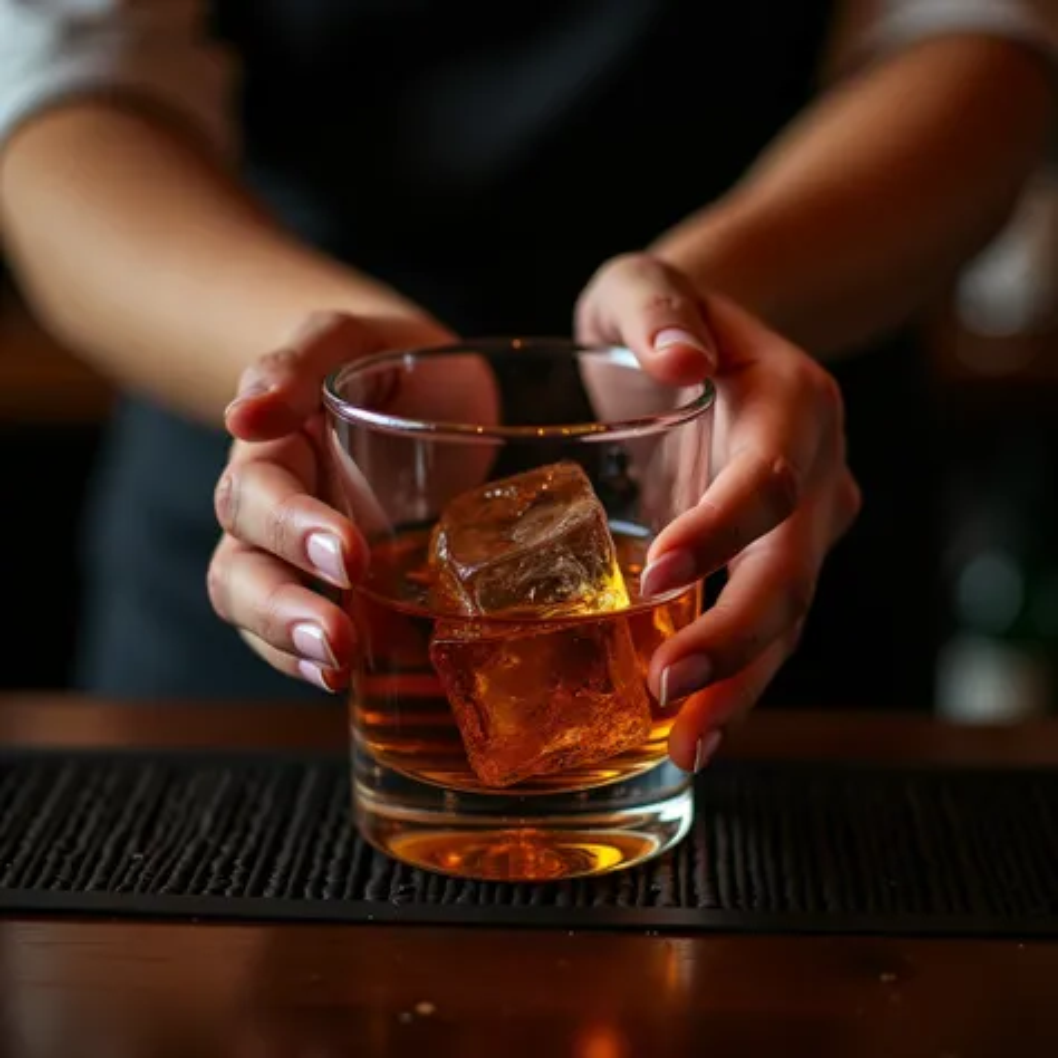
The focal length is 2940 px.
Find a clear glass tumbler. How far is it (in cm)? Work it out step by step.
Pixel: (498, 648)
Edges: (507, 340), (521, 880)
Span in the image = √((521 − 507)² + (880 − 340)²) = 540 px
Actual span ≈ 11.2 cm
Depth = focal length × actual span / span in the image = 2940 × 11.2 / 540 = 61.0 cm
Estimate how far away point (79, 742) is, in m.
0.71
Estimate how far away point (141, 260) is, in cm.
79.5
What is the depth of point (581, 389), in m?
0.66
